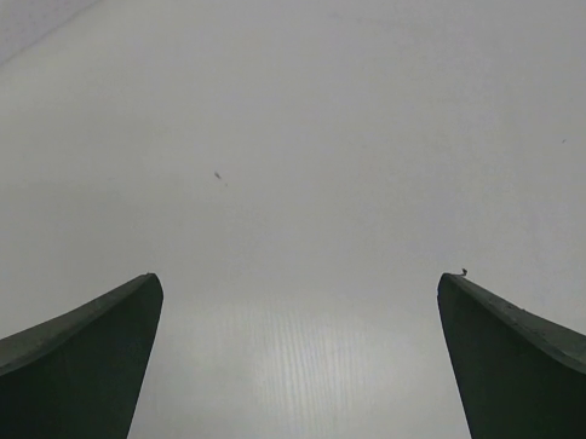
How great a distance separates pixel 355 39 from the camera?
473 mm

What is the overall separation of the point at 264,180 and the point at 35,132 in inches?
7.21

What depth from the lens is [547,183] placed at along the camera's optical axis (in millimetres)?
472

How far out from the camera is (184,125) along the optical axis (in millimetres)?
400

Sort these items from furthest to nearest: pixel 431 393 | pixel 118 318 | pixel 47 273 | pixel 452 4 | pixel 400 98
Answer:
pixel 452 4 → pixel 400 98 → pixel 431 393 → pixel 47 273 → pixel 118 318

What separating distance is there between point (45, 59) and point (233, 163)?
0.575ft

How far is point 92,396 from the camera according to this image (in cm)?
10.0

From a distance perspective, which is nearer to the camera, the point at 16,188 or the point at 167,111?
the point at 16,188

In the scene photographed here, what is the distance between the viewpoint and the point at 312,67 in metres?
0.450

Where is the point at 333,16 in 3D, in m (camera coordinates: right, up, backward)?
(0.038, 0.204, -0.477)

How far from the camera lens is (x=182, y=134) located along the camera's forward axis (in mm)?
397

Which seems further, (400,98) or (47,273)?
(400,98)

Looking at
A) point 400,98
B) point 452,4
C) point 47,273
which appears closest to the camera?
point 47,273

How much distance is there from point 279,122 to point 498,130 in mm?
230

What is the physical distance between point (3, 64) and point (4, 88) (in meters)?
0.022

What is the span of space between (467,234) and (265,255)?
0.192m

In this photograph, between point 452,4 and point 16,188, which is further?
point 452,4

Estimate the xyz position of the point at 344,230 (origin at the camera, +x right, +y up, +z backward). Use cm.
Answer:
(4.1, -1.0, -40.4)

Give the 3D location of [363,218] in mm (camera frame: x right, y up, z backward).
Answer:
(59, 0, -412)

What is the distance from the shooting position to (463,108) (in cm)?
47.8

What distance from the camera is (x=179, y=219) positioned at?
0.373 metres

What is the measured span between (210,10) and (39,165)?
8.30 inches

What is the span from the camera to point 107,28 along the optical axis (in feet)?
1.352
